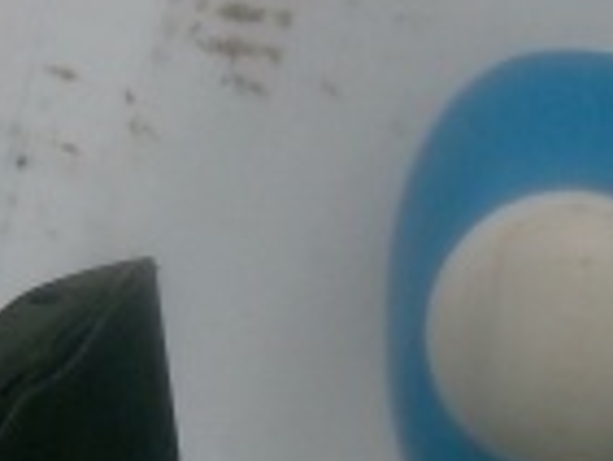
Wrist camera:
Seen from the camera, of the bottle located at (x=571, y=306) and the surface at (x=341, y=23) the further one is the surface at (x=341, y=23).
The photo places the surface at (x=306, y=397) at a depth of 30.9 centimeters.
The camera is separated from the surface at (x=606, y=389) by 9.6 centimeters.
